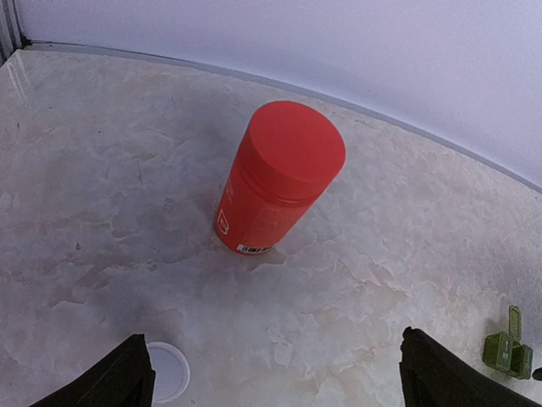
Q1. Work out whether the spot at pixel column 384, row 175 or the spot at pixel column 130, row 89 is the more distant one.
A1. Probably the spot at pixel column 384, row 175.

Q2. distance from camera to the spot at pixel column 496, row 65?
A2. It's about 28.9 centimetres away.

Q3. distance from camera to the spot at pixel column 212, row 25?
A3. It's 28.5 centimetres away.

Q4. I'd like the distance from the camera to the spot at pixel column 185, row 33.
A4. The camera is 29.3 centimetres from the spot at pixel column 185, row 33.

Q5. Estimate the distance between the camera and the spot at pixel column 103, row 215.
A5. The spot at pixel column 103, row 215 sits about 19.9 centimetres away.

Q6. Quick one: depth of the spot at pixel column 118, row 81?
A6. Close to 26.0 centimetres.

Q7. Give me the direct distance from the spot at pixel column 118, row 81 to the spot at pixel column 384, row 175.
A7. It's about 29.6 centimetres.

